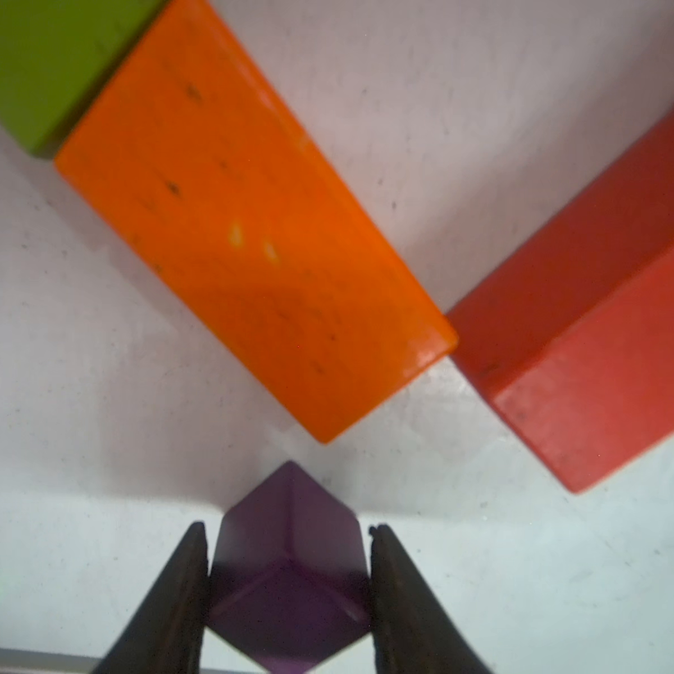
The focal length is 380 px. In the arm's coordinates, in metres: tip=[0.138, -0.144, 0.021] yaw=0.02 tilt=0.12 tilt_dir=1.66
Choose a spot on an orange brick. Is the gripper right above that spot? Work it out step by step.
Orange brick: at (255, 232)
Going straight down, the gripper lands at: (283, 544)
Offset right in the picture ≈ -0.004 m
Offset up in the picture ≈ 0.073 m
Picture right, in the arm's axes = (cos(yaw), sin(yaw)) = (cos(0.02), sin(0.02)) = (1.000, 0.020)
Picture up, in the arm's axes = (-sin(yaw), cos(yaw)) = (-0.020, 1.000)
Move = offset right × picture right + offset up × picture up = -0.004 × (1.000, 0.020) + 0.073 × (-0.020, 1.000) = (-0.005, 0.073) m
New position = tip + move = (0.138, -0.144) + (-0.005, 0.073) = (0.133, -0.071) m
Length of the move = √((-0.005)² + 0.073²) = 0.073 m
Lined up (within 0.02 m)? 0.073 ≥ 0.02, so no
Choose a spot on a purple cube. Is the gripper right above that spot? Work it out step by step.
Purple cube: at (288, 576)
Going straight down, the gripper lands at: (283, 544)
Offset right in the picture ≈ 0.001 m
Offset up in the picture ≈ 0.007 m (measured parallel to the ground, though from here the point appears below the landing spot)
Picture right, in the arm's axes = (cos(yaw), sin(yaw)) = (cos(0.02), sin(0.02)) = (1.000, 0.020)
Picture up, in the arm's axes = (-sin(yaw), cos(yaw)) = (-0.020, 1.000)
Move = offset right × picture right + offset up × picture up = 0.001 × (1.000, 0.020) + 0.007 × (-0.020, 1.000) = (0.001, 0.007) m
New position = tip + move = (0.138, -0.144) + (0.001, 0.007) = (0.139, -0.137) m
Length of the move = √(0.001² + 0.007²) = 0.007 m
Lined up (within 0.02 m)? 0.007 < 0.02, so yes
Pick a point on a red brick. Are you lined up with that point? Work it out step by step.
Red brick: at (645, 304)
Going straight down, the gripper lands at: (283, 544)
Offset right in the picture ≈ 0.057 m
Offset up in the picture ≈ 0.063 m
Picture right, in the arm's axes = (cos(yaw), sin(yaw)) = (cos(0.02), sin(0.02)) = (1.000, 0.020)
Picture up, in the arm's axes = (-sin(yaw), cos(yaw)) = (-0.020, 1.000)
Move = offset right × picture right + offset up × picture up = 0.057 × (1.000, 0.020) + 0.063 × (-0.020, 1.000) = (0.056, 0.064) m
New position = tip + move = (0.138, -0.144) + (0.056, 0.064) = (0.194, -0.080) m
Length of the move = √(0.056² + 0.064²) = 0.085 m
Lined up (within 0.02 m)? 0.085 ≥ 0.02, so no
